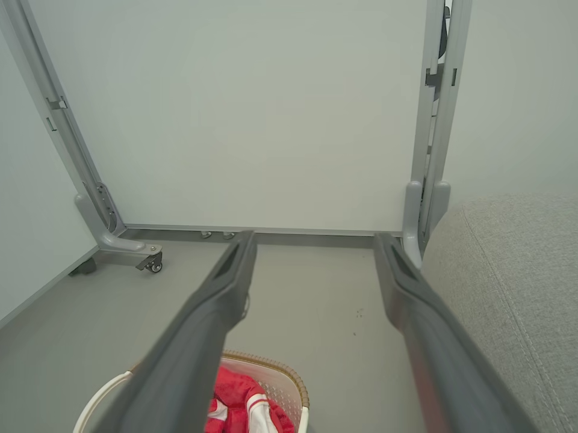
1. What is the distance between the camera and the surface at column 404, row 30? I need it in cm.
Estimated at 59.8 cm.
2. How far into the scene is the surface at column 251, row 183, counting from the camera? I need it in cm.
86.4 cm, roughly.
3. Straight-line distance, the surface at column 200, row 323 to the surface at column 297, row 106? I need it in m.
0.718 m or so.
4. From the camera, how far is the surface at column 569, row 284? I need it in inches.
Estimated at 10.4 in.
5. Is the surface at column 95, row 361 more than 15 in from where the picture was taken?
yes
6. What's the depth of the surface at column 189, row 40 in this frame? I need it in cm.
Close to 70.2 cm.
